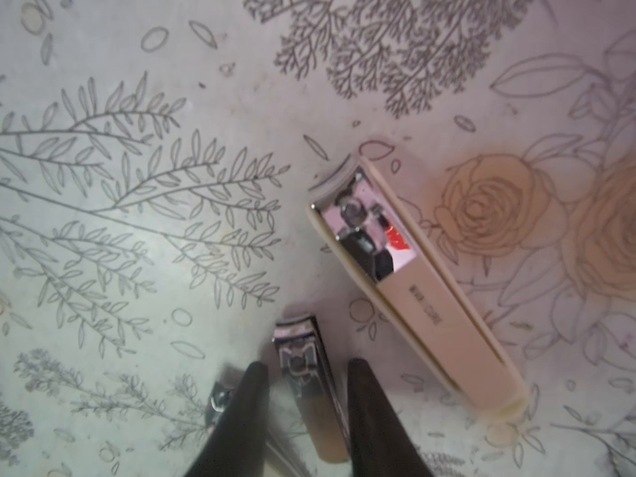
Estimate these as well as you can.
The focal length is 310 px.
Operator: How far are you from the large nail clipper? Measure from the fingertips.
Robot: 4.8 centimetres.
